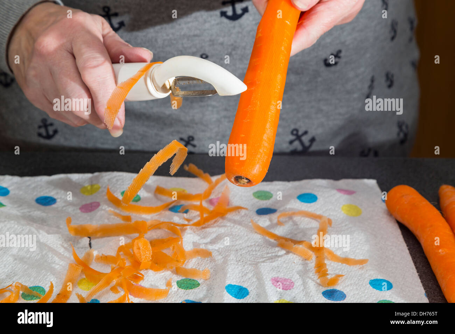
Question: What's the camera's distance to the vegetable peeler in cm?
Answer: 47.1

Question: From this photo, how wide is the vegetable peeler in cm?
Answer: 3.0

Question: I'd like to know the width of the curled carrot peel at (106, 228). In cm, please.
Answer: 1.0

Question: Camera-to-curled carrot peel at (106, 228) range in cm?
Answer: 54.4

